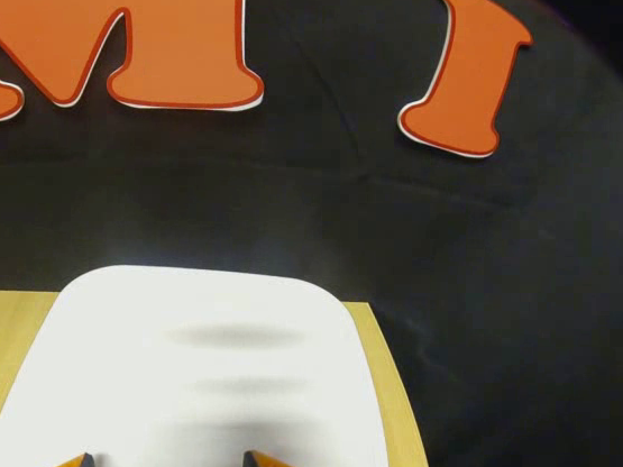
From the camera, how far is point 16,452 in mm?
91

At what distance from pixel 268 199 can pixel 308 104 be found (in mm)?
140

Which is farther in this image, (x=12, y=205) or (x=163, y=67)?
(x=12, y=205)

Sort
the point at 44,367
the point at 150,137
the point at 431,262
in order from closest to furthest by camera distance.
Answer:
the point at 44,367
the point at 150,137
the point at 431,262

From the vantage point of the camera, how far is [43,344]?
0.492 ft

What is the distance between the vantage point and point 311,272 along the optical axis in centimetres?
54.6

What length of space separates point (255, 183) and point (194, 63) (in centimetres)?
16.8

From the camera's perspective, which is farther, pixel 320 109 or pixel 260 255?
pixel 260 255

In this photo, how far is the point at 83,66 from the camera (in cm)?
24.6

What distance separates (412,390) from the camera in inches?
27.53

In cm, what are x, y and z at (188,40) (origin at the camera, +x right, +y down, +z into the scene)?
(-8.0, -19.6, 26.1)

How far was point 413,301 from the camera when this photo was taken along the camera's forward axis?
639mm

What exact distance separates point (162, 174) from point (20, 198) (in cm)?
18.2

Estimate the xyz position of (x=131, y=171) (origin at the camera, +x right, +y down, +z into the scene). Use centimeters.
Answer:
(-18.3, -8.3, 34.9)

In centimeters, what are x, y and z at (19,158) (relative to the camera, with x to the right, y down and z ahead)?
(-29.4, -11.4, 29.1)

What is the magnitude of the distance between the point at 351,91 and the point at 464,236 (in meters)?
0.306

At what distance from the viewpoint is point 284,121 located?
34.9 centimetres

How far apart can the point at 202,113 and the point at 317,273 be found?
321 mm

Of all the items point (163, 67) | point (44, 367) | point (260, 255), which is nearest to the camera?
point (44, 367)

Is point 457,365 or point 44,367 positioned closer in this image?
point 44,367

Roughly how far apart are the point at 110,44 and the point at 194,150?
0.502 feet

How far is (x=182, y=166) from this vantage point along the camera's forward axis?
362 millimetres

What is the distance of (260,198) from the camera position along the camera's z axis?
419 millimetres
